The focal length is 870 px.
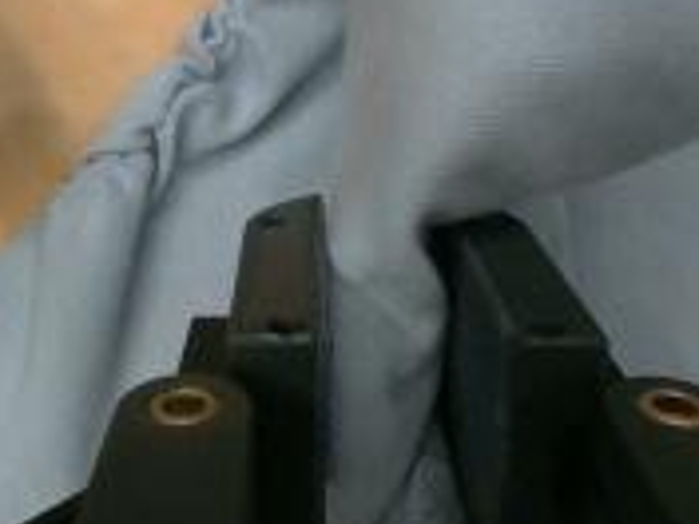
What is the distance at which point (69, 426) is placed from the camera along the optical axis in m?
0.154

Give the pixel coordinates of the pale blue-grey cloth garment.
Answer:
(561,13)

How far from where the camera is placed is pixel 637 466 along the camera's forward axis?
6.7 cm

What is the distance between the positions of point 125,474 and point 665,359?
0.372 feet

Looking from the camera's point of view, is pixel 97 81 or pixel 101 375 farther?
pixel 97 81

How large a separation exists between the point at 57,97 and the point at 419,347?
11.9 centimetres

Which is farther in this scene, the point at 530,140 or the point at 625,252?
the point at 625,252

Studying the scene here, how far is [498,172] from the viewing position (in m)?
0.099

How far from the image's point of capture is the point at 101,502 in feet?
0.199

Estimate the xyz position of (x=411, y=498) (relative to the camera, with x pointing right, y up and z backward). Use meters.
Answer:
(0.008, -0.031, -0.116)

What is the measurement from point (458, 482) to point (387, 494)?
0.73 inches

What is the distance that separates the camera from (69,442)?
15.3 centimetres

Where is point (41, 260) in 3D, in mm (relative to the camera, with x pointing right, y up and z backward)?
(-60, 0, -165)

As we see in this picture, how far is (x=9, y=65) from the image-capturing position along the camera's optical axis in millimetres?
187

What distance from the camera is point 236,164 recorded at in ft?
0.546

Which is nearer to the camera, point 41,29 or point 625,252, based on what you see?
point 625,252

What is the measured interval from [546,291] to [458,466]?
0.022 metres

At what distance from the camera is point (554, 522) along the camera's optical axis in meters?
0.083
